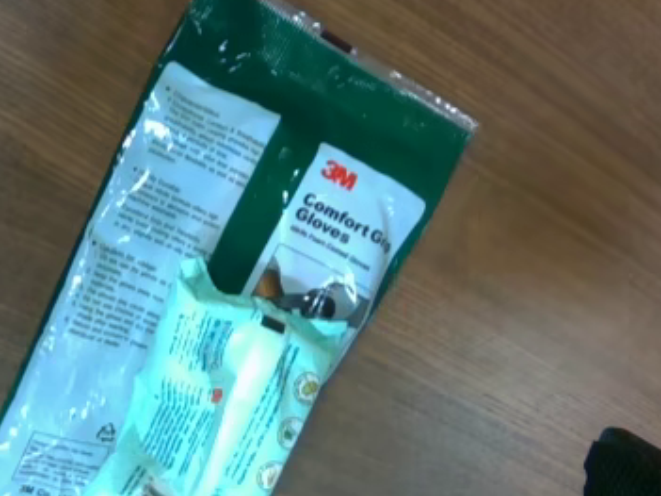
Along the camera's viewing axis, pixel 577,468 is 0.091 metres out.
Comparing how far pixel 80,438 and pixel 550,172 are from the camera, the nearer is pixel 80,438.
Pixel 413,436 sits 0.313 metres from the camera.
Along the camera's viewing axis, pixel 27,89 is 0.232 metres out.
From where the picture was taken, pixel 462,304 is about 0.313 metres away.
